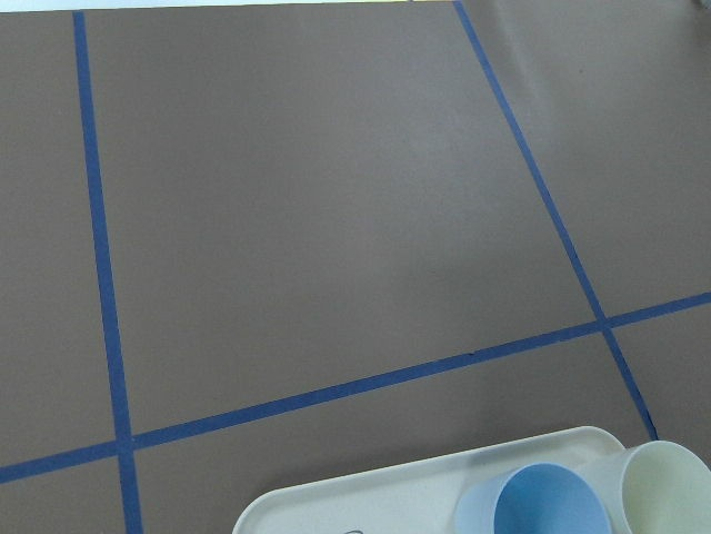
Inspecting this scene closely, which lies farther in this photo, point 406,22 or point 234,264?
point 406,22

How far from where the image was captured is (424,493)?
372mm

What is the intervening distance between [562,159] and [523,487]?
331mm

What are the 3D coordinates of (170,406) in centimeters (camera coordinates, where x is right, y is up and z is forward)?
(-13.0, -9.6, 36.2)

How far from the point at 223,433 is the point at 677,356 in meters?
0.397

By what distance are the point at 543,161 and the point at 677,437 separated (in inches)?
10.95

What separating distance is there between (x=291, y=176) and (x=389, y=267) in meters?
0.118

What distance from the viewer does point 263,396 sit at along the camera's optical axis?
377 mm

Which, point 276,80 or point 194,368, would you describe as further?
point 276,80

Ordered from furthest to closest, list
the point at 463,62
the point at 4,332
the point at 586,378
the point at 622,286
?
1. the point at 463,62
2. the point at 622,286
3. the point at 586,378
4. the point at 4,332

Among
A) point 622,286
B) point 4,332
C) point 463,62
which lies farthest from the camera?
point 463,62

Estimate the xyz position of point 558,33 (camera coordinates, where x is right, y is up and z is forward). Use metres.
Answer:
(0.238, 0.278, 0.608)

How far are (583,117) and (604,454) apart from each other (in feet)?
1.149

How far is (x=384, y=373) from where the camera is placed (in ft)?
1.323

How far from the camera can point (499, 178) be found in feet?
1.651

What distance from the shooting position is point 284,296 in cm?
41.1

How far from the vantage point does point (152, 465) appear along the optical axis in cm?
34.5

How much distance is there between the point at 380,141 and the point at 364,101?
4.8cm

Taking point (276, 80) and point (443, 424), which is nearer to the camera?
point (443, 424)

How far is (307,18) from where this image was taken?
0.535 metres

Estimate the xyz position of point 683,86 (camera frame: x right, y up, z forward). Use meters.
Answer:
(0.394, 0.221, 0.618)

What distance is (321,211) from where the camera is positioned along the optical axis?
44.8cm

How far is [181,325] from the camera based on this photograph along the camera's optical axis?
38.5cm
